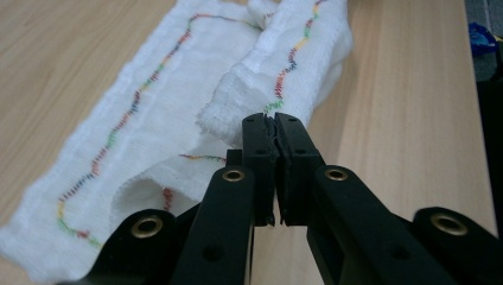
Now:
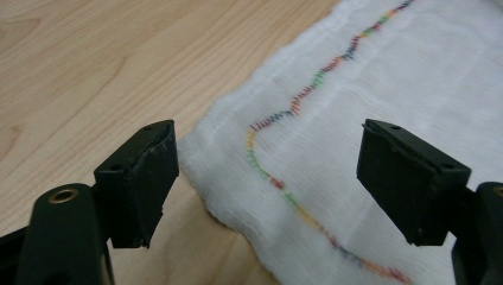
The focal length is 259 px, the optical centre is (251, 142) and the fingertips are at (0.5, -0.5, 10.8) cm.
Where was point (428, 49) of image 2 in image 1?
[193, 79]
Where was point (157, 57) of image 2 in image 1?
out of view
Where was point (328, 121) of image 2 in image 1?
[120, 170]
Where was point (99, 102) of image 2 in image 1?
out of view
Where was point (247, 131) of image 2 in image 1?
[57, 204]
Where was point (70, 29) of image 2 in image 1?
out of view
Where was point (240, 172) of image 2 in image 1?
[53, 239]
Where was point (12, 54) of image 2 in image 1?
out of view
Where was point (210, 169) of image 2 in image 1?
[25, 247]
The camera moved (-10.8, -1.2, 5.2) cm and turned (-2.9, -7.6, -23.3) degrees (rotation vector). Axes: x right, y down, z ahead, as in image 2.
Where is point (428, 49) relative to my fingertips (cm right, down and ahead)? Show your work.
Match in image 1: (193, 79)
Lens distortion: small
With the camera's turn undone = (193, 79) rotated by (2.9, 7.6, 23.3) degrees = (259, 55)
Shift in x = 259 − 428 = -169 px
Pixels from centre = 259 − 251 = 8 px
Depth = (focal length × move right − pixels from centre × move ahead) / shift = (259 × (-10.8) − 8 × 5.2) / (-169) = (-2797.2 − 41.6) / (-169) = -2838.8 / (-169) = 16.8 cm
Right of the camera ≈ 11.7 cm
Down from the camera ≈ -6.1 cm
Offset = (right, down, depth) − fingertips = (11.7, -6.1, 16.8) − (0.5, -0.5, 10.8) = (11.2, -5.6, 6.0) cm
Between the fingers? no
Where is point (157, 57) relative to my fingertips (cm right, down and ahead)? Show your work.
Match in image 1: out of view, so can't triangulate
Depth by eye ≈ 15.2 cm
Right of the camera = (x − centre x) × depth / focal length = (157 − 251) × 15.2 / 259 = -5.5 cm
Down from the camera = (y − centre y) × depth / focal length = (57 − 142) × 15.2 / 259 = -5.0 cm
Offset = (right, down, depth) − fingertips = (-5.5, -5.0, 15.2) − (0.5, -0.5, 10.8) = (-6.0, -4.5, 4.4) cm
Between the fingers? no
